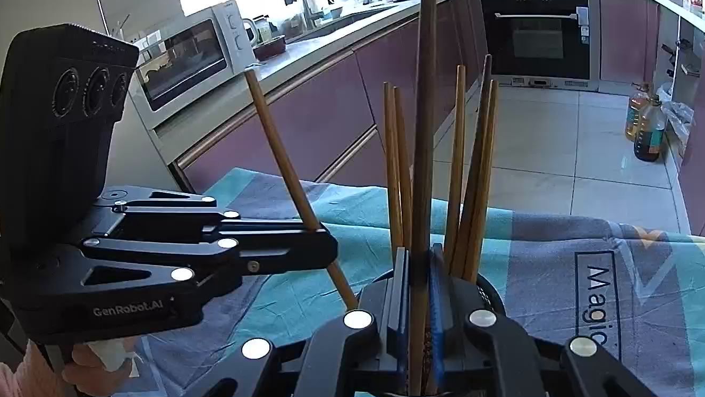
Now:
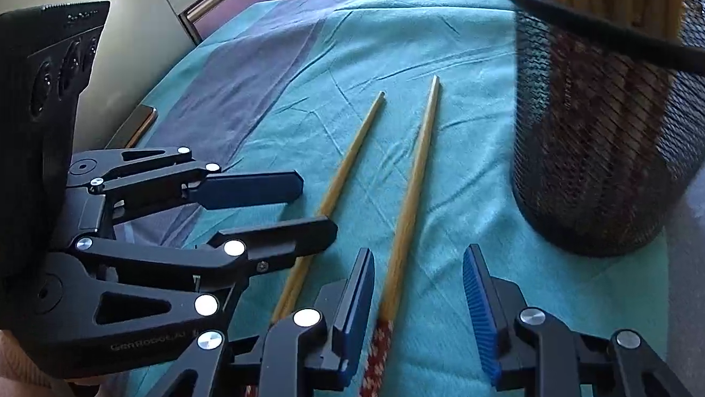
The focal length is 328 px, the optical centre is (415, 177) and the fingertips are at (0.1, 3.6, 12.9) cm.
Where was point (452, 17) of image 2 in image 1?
[373, 241]
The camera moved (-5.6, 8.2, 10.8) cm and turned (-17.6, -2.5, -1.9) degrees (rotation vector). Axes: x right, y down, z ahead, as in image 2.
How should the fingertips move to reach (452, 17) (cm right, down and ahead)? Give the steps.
Match in image 1: (373, 241)
Lens distortion: too large to triangulate
Estimated depth ≈ 22.7 cm
Right of the camera ≈ 2.8 cm
Down from the camera ≈ -12.1 cm
From the fingertips = (right, down, depth) − fingertips = (2.8, -12.1, 22.7) − (0.1, 3.6, 12.9) = (2.7, -15.7, 9.8) cm
Between the fingers? no
